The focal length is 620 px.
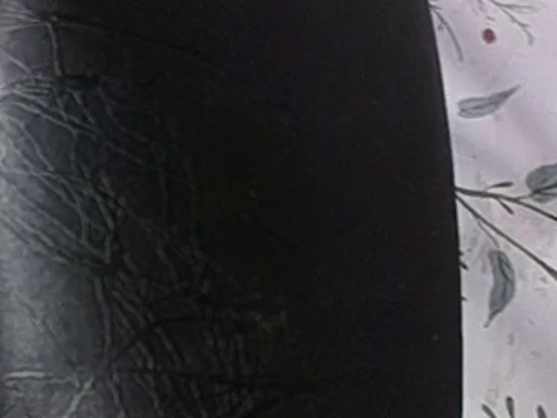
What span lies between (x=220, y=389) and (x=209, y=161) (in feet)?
0.08

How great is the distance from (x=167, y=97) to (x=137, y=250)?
0.02 meters

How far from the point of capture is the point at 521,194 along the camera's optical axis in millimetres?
212

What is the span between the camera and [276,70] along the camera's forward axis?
2.81 inches

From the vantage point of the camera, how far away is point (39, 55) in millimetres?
70

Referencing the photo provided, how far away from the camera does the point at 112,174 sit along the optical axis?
0.222 ft

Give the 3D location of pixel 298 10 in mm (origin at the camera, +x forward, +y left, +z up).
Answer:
(73, -3, 24)

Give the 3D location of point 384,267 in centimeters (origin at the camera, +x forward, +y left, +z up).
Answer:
(7.1, -1.2, -0.7)

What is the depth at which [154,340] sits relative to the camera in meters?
0.07

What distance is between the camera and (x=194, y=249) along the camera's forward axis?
67mm

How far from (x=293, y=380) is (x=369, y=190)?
0.02 meters

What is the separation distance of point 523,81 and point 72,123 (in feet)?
0.67

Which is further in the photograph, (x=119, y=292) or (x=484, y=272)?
(x=484, y=272)

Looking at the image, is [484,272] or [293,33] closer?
[293,33]

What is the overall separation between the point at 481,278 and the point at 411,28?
148 mm

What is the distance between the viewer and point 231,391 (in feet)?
0.21

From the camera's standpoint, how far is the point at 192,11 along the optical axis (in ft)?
0.23

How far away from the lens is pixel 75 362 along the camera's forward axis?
6.5cm

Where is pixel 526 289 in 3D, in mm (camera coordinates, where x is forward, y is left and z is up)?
(198, -84, -26)

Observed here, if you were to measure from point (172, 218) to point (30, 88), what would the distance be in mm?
24
